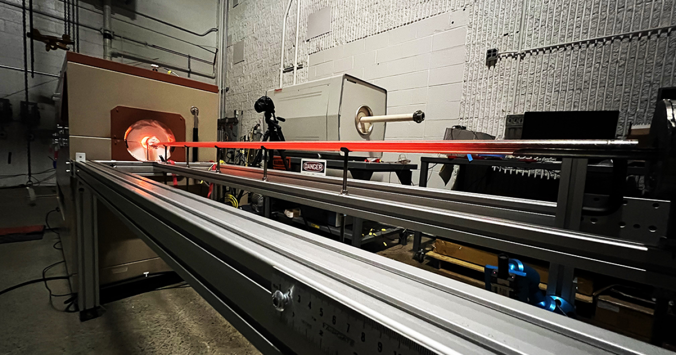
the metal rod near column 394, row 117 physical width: 3 cm.
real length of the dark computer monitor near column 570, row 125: 55 cm.
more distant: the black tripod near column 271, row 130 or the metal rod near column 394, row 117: The black tripod.
